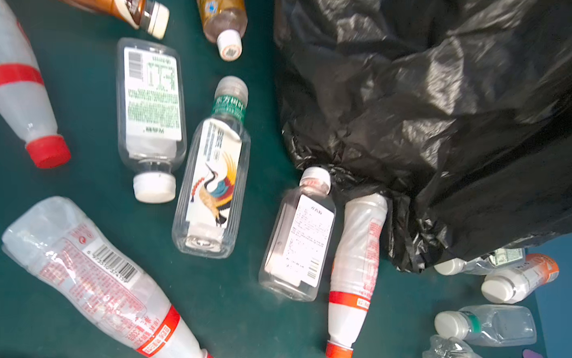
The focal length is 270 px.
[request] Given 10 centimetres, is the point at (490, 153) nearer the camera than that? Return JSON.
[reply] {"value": false}
